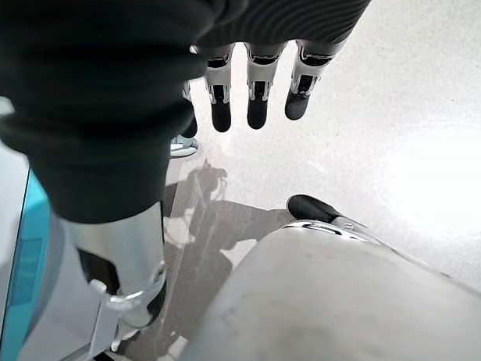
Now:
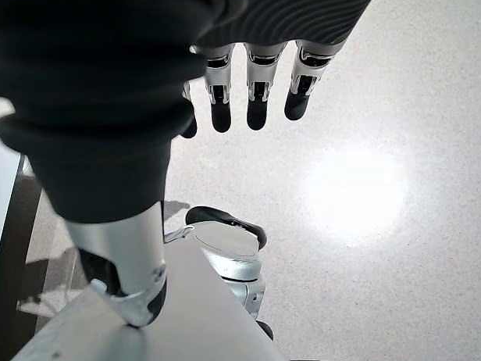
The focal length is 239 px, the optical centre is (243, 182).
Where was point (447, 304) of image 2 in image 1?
out of view
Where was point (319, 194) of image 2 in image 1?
[441, 202]
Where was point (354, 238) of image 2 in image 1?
[476, 257]
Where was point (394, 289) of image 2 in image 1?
out of view
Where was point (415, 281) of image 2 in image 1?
out of view
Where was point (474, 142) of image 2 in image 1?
out of view
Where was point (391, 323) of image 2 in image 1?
out of view
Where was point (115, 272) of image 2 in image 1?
on the gripper
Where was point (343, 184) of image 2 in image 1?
[475, 195]
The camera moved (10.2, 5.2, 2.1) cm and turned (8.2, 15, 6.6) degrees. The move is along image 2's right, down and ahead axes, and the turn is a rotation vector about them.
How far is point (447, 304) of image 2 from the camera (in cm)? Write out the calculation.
Match in image 1: out of view, so can't triangulate
Depth by eye: about 52.3 cm
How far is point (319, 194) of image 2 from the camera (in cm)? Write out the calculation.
Match in image 1: (441, 202)
Lens distortion: small
With the camera's turn undone = (441, 202) rotated by (-8.2, -15, -6.6) degrees = (357, 215)
Parallax in x = 357 - 319 = 38 px
Pixels from centre = 357 - 243 = 114 px
Depth = (focal length * move right - pixels from centre * move ahead) / parallax = (239 * 10.2 - 114 * 2.1) / 38 = (2437.8 - 239.4) / 38 = 2198.4 / 38 = 57.9 cm
